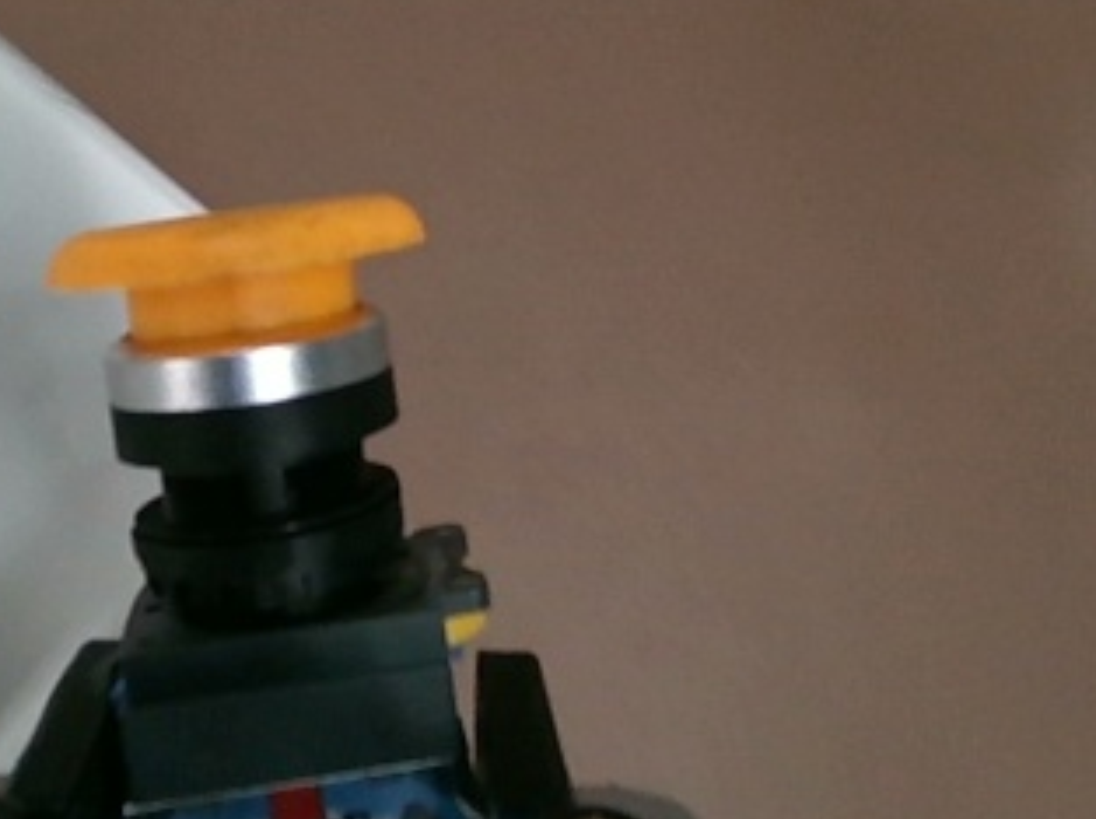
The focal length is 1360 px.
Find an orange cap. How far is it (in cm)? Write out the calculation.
Pixel: (246, 274)
Endpoints: (230, 210), (247, 346)
Span in pixels = √((247 − 230)² + (346 − 210)²) = 137 px
Actual span ≈ 1.3 cm
Distance = focal length × actual span ÷ span in pixels = 1360 × 1.3 ÷ 137 = 12.9 cm
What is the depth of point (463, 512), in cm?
50.3
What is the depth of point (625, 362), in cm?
51.6
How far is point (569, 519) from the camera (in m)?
0.507
